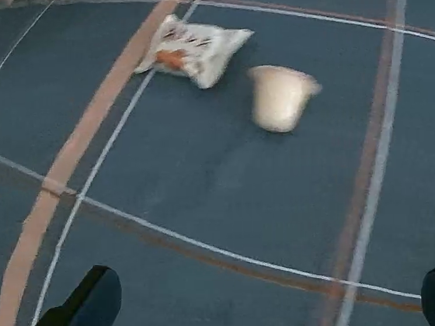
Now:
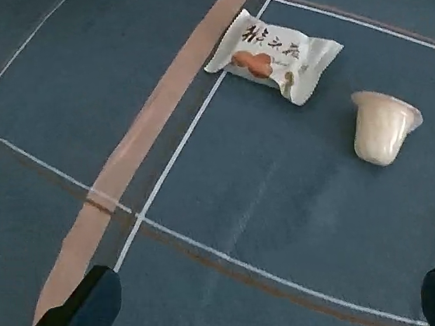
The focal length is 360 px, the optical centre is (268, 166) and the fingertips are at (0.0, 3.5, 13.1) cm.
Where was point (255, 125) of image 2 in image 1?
[174, 111]
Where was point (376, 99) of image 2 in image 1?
[268, 72]
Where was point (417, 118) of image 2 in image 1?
[315, 85]
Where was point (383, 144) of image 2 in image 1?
[278, 111]
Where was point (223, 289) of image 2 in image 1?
[141, 251]
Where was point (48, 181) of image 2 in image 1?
[13, 178]
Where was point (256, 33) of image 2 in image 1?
[176, 33]
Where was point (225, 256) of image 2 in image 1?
[144, 222]
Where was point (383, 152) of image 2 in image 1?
[278, 119]
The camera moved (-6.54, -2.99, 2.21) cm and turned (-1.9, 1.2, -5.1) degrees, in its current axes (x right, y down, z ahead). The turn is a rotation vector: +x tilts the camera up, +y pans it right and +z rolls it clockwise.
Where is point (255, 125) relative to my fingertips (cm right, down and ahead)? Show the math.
Match in image 1: (174, 111)
Lens distortion: small
Without the rotation = (174, 111) rotated by (1.9, -1.2, 5.1) degrees = (171, 90)
Disparity in x = 171 − 255 = -84 px
Pixels from centre = 171 − 268 = -97 px
Depth = (focal length × move right − pixels from centre × move ahead) / disparity = (360 × (-6.54) − (-97) × 2.21) / (-84) = (-2354.4 − (-214.37)) / (-84) = -2140.03 / (-84) = 25.5 cm
Right of the camera = (x − centre x) × depth / focal length = (255 − 268) × 25.5 / 360 = -0.9 cm
Down from the camera = (y − centre y) × depth / focal length = (125 − 166) × 25.5 / 360 = -2.9 cm
From the fingertips = (right, down, depth) − fingertips = (-0.9, -2.9, 25.5) − (0.0, 3.5, 13.1) = (-0.9, -6.4, 12.4) cm
Would the fingertips close on that exact spot? no
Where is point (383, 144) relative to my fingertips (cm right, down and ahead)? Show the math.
Match in image 1: (278, 111)
Lens distortion: small
Without the rotation = (278, 111) rotated by (1.9, -1.2, 5.1) degrees = (276, 100)
Disparity in x = 276 − 383 = -107 px
Pixels from centre = 276 − 268 = 8 px
Depth = (focal length × move right − pixels from centre × move ahead) / disparity = (360 × (-6.54) − 8 × 2.21) / (-107) = (-2354.4 − 17.68) / (-107) = -2372.08 / (-107) = 22.2 cm
Right of the camera ≈ 7.3 cm
Down from the camera ≈ -1.5 cm
From the fingertips = (right, down, depth) − fingertips = (7.3, -1.5, 22.2) − (0.0, 3.5, 13.1) = (7.3, -5.0, 9.1) cm
Would the fingertips close on that exact spot? no
